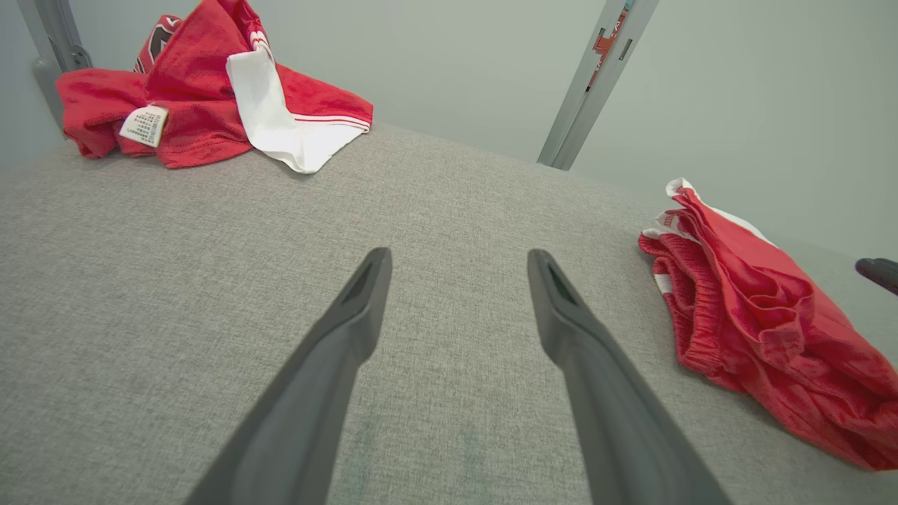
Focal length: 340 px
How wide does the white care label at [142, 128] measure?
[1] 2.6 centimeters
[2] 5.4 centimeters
[1]
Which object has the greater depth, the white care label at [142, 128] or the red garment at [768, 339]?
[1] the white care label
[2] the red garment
[1]
